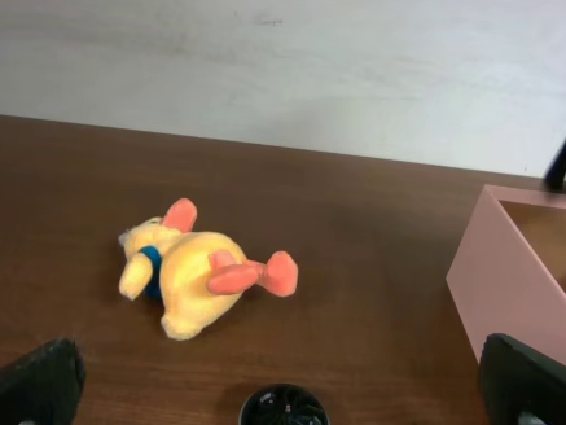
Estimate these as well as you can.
* **camera-to-point (x=264, y=34) distance:** 54.0 centimetres
* **additional distance point (x=194, y=202) beyond point (x=183, y=277):** 17.2 centimetres
* **point (x=275, y=332) distance from lens:** 32.2 centimetres
* **point (x=275, y=332) to point (x=264, y=34) dist:** 38.9 centimetres
* **point (x=315, y=410) camera range:** 24.6 centimetres
* **camera range to point (x=172, y=241):** 32.3 centimetres
* **point (x=315, y=410)–point (x=527, y=366) distance:** 19.0 centimetres
